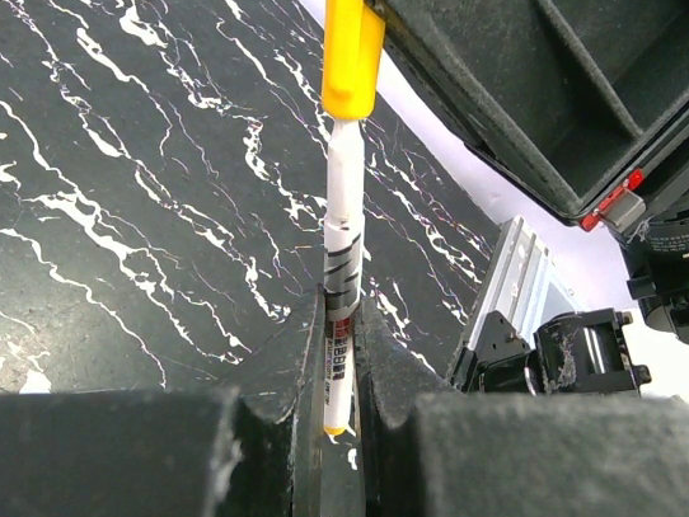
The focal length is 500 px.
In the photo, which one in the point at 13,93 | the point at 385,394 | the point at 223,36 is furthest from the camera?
the point at 223,36

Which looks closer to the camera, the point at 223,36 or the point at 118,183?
the point at 118,183

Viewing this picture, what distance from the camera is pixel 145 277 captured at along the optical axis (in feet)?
1.076

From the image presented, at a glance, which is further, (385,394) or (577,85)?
(577,85)

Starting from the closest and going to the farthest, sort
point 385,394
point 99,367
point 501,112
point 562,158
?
point 385,394 < point 501,112 < point 562,158 < point 99,367

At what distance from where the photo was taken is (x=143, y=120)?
37.8 centimetres

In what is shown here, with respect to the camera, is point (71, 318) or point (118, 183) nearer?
point (71, 318)

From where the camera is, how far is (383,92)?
61.7cm

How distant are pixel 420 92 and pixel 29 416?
118 millimetres

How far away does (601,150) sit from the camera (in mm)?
120

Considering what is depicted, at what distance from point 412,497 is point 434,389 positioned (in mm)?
51

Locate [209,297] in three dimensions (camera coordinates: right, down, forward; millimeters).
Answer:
(-95, 28, 352)

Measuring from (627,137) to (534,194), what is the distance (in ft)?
0.090

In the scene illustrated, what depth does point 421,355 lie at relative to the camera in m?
0.463

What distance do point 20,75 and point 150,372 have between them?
219 millimetres

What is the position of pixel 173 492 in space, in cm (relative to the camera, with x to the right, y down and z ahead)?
(-1.0, 1.4, 3.1)

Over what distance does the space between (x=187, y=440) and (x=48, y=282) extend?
30.5 centimetres

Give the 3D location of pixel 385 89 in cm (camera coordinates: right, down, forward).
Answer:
(5.2, -21.2, 62.0)

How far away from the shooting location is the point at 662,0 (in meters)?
0.113

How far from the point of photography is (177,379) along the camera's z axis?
314 millimetres

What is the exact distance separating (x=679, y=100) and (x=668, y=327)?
173 millimetres

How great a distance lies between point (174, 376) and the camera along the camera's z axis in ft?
1.031

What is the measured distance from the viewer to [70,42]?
0.366 m
